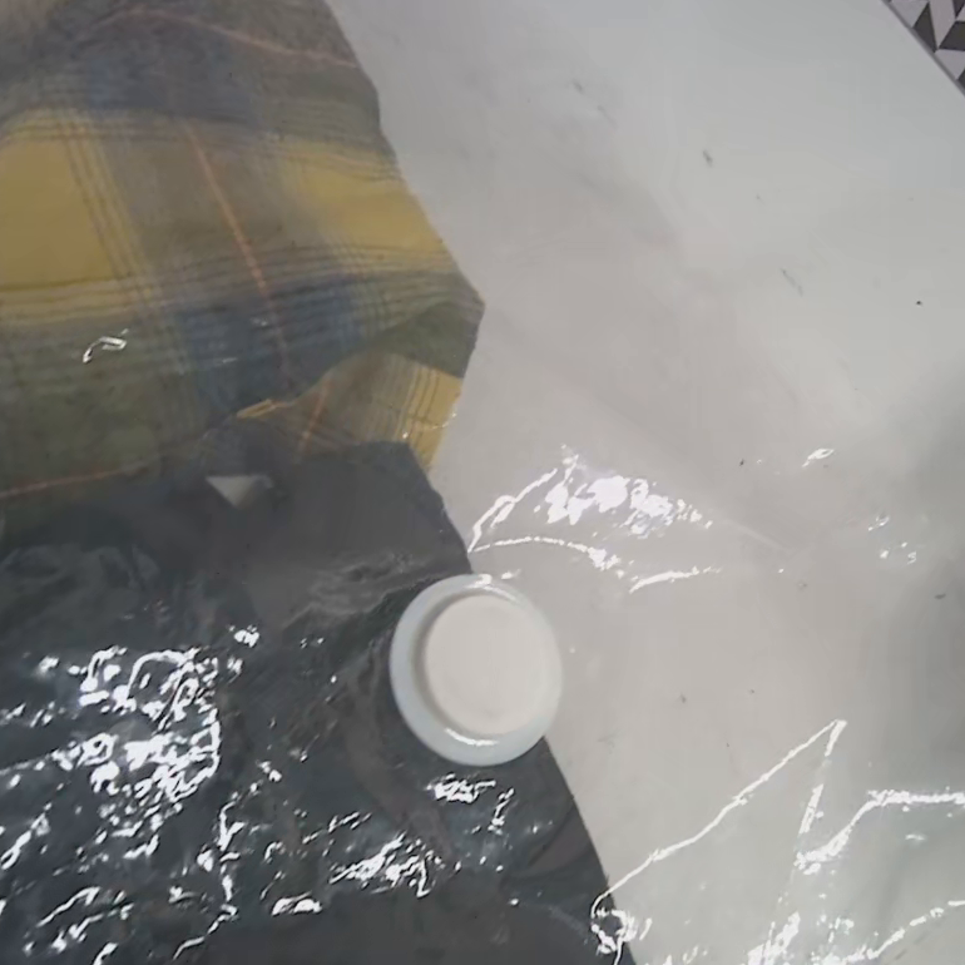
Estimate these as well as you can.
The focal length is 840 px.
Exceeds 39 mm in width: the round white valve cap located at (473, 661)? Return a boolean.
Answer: true
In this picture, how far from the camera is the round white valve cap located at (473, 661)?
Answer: 265 mm
